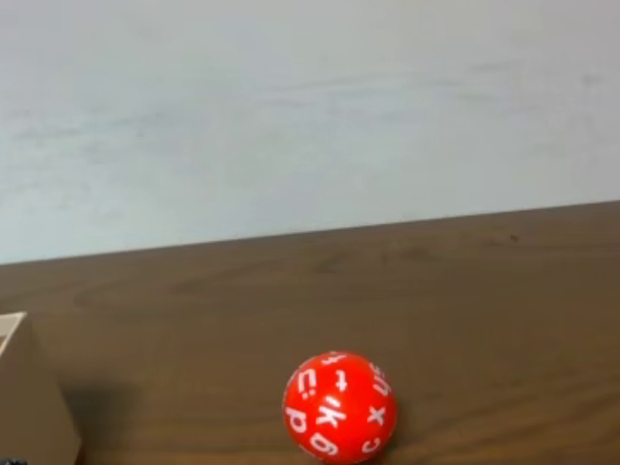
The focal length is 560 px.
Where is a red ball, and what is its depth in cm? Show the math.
Pixel: (339, 400)
Edge pixels: (339, 353), (339, 464)
Span in pixels = 464 − 353 = 111 px
True span ≈ 5.9 cm
Depth = focal length × true span / span in pixels = 560 × 5.9 / 111 = 29.8 cm
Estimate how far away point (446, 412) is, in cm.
34.5
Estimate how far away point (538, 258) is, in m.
0.497
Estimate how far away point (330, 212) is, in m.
0.604
